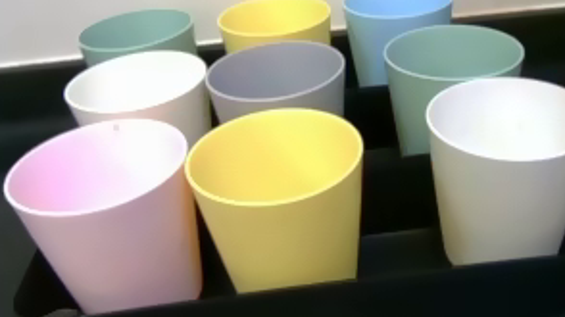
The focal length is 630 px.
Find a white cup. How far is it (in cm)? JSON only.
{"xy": [512, 123], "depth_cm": 31.0}
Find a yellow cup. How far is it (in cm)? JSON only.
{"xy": [271, 166], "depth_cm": 30.3}
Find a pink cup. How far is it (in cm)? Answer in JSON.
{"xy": [97, 189], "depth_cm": 29.5}
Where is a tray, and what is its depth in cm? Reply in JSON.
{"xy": [408, 294], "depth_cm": 27.1}
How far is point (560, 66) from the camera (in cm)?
51.9
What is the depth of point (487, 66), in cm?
37.1
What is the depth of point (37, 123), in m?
0.487
